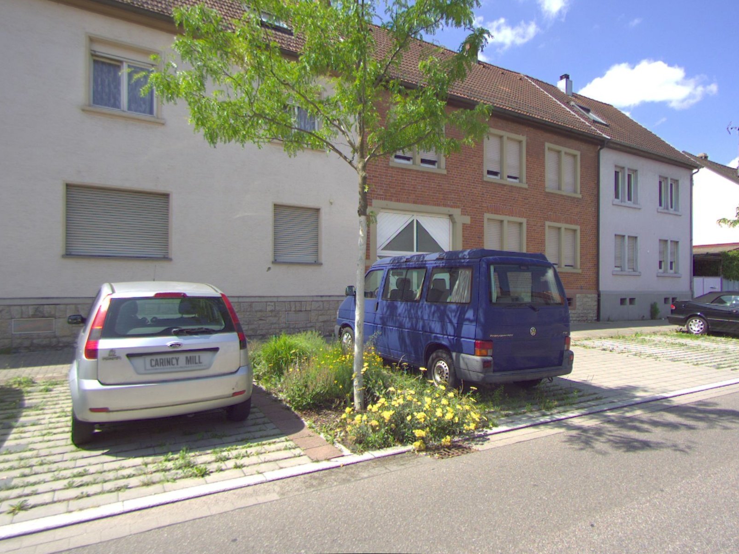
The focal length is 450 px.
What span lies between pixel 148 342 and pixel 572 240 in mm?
17553

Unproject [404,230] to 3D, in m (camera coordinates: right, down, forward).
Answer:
(1.11, -1.41, 14.23)

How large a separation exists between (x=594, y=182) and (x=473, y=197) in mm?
6834

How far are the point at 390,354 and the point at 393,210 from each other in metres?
7.44

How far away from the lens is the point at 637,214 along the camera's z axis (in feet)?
67.5

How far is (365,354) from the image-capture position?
21.1ft

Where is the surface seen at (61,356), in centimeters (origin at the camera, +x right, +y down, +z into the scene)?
(-568, 141, 842)

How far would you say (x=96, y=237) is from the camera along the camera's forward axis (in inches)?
390

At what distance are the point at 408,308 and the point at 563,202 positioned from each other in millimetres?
13537

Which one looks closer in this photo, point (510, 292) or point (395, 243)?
point (510, 292)

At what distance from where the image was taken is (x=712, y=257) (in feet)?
81.1

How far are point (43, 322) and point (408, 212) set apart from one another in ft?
31.9

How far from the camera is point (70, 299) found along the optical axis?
9.49 metres

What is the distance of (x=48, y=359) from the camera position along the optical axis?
7961mm

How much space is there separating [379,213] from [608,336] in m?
7.42

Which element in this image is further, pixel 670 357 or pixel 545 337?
pixel 670 357

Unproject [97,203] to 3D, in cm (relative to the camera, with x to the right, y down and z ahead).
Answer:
(-590, -153, 994)

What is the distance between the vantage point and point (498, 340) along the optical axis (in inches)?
225

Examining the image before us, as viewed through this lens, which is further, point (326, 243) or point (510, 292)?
point (326, 243)

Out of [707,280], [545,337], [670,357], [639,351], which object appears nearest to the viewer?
[545,337]

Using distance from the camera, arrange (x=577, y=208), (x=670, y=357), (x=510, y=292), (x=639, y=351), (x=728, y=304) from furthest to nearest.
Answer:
(x=577, y=208) > (x=728, y=304) > (x=639, y=351) > (x=670, y=357) > (x=510, y=292)

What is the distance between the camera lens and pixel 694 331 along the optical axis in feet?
46.5

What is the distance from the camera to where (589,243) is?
735 inches
